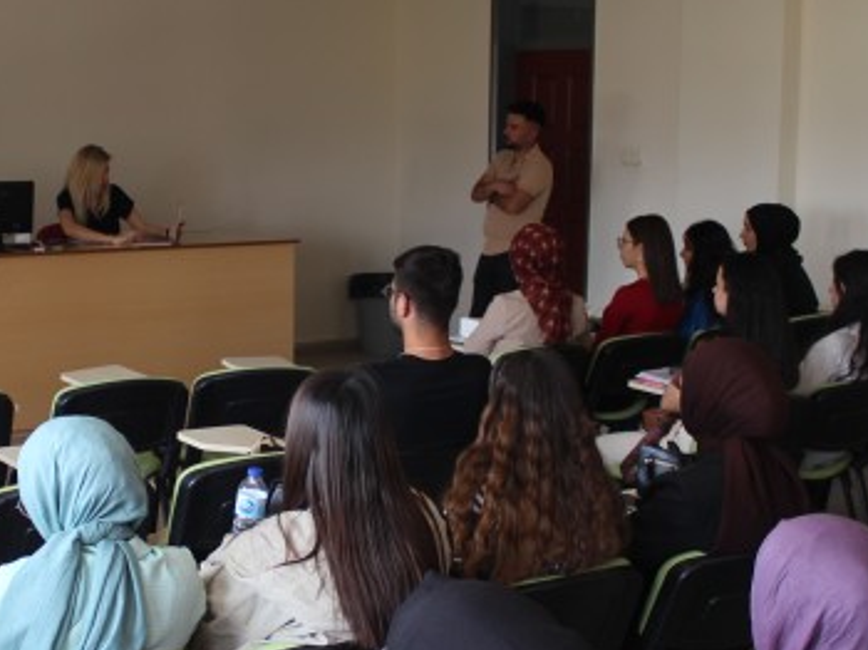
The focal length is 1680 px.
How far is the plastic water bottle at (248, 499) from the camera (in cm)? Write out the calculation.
Opposite edges: (253, 466), (238, 532)
True size: about 15.9 cm
Size in the image = sqrt((253 - 238)^2 + (532 - 466)^2) = 68 px
Distance = focal length * true size / size in the image = 1680 * 15.9 / 68 = 392.8 cm
